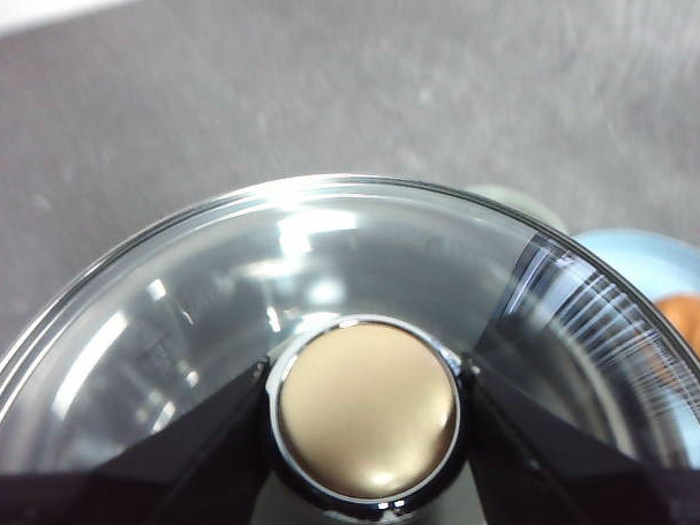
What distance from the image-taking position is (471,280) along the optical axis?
0.20 metres

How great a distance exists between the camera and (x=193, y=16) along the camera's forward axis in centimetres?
53.7

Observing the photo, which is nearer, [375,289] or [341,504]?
[341,504]

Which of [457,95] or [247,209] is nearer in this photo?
[247,209]

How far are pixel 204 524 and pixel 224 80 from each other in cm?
46.5

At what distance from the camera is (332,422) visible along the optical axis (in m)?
0.10

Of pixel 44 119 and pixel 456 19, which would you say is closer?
pixel 44 119

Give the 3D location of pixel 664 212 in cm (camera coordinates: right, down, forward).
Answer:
(26.6, -4.2, 43.7)

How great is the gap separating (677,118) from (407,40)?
0.912ft

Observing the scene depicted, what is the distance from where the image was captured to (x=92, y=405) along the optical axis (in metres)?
0.19

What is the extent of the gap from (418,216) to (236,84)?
338 millimetres

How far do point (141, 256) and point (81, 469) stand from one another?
0.08 m

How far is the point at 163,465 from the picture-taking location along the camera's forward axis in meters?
0.08

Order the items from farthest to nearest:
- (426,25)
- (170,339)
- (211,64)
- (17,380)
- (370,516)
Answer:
(426,25)
(211,64)
(170,339)
(17,380)
(370,516)

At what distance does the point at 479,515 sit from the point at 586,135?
0.43 m

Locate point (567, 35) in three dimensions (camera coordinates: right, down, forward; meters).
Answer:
(0.240, -0.250, 0.574)

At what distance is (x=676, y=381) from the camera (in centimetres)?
16.7

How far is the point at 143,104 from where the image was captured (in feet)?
1.52

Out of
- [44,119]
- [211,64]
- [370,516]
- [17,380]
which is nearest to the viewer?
[370,516]

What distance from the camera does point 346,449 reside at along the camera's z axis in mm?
96

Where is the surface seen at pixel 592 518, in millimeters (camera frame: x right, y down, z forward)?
(31, 33, 66)

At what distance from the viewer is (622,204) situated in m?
0.44

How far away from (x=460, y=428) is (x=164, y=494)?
5.9 centimetres
